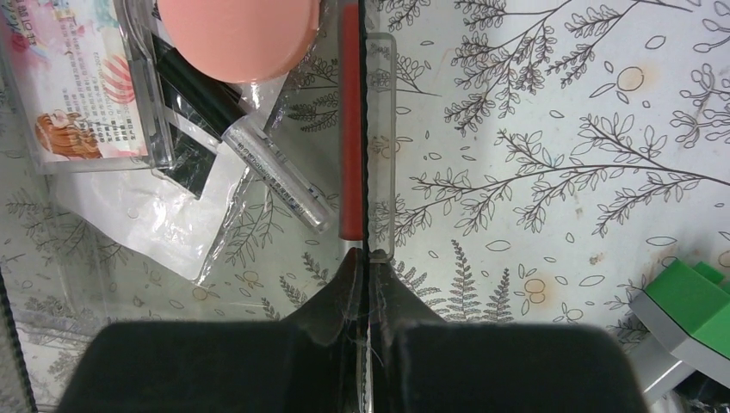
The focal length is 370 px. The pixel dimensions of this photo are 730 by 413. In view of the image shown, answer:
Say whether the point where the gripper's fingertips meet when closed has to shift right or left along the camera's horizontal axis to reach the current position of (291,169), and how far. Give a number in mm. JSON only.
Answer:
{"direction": "left", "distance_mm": 30}

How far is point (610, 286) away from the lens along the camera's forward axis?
0.547 feet

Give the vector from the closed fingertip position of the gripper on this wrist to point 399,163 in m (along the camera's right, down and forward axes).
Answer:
(0.014, -0.039, 0.013)

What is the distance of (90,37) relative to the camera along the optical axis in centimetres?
13.4

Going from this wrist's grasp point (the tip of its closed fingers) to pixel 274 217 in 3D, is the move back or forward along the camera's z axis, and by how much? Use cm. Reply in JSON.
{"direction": "forward", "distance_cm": 3.0}

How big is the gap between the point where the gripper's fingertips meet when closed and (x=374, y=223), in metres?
0.027

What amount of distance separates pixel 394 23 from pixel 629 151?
0.106 m

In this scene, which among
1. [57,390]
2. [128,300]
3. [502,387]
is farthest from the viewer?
[57,390]

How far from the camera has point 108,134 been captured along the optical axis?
144 mm

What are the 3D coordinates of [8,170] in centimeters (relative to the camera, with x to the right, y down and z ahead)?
(-18.9, -2.1, 19.3)

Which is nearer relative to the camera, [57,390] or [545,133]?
[545,133]

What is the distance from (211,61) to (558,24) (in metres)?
0.125

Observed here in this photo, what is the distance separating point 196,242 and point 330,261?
0.219ft

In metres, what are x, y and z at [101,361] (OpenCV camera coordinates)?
(-0.023, 0.013, 0.032)

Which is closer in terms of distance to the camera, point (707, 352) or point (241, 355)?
point (241, 355)

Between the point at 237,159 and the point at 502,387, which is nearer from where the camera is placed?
the point at 502,387

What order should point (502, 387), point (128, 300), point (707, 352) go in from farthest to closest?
point (128, 300) → point (707, 352) → point (502, 387)

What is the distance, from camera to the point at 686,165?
14.5 cm

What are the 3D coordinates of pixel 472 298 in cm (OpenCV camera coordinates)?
(5.0, 4.2, 17.9)

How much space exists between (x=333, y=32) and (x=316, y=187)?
2.58 inches

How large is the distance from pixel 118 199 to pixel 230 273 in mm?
63

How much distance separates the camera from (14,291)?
0.727 feet

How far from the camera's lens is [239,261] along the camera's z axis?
0.627 ft

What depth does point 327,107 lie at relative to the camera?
0.158 meters

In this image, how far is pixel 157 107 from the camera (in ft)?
0.487

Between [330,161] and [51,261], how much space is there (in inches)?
6.98

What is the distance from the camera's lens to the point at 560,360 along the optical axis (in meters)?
0.031
